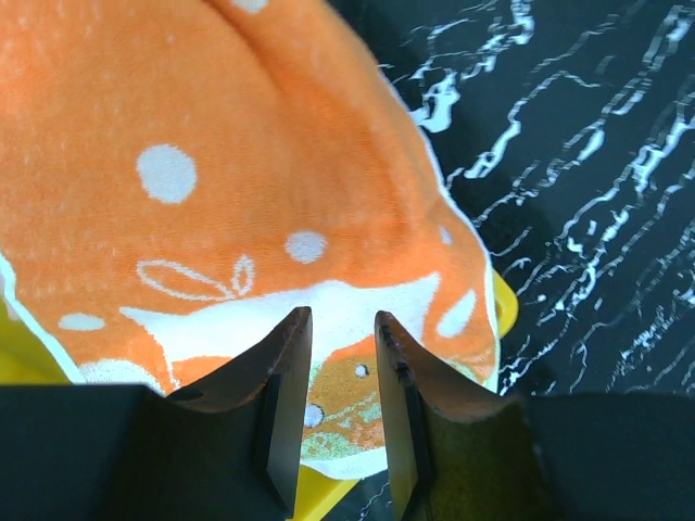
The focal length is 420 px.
More than 600 millimeters between the camera and the spot at (602,173)?
[1] Yes
[2] No
Answer:
2
i need the depth for the spot at (87,66)
[1] 100 millimeters
[2] 315 millimeters
[3] 177 millimeters
Answer:
3
How far is the spot at (235,176) away from the spot at (70,332)?
[1] 14 millimeters
[2] 28 millimeters
[3] 106 millimeters
[4] 54 millimeters
Answer:
3
Relative to the camera, is the spot at (596,230) farther off than the spot at (235,176)?
[1] Yes
[2] No
Answer:
1
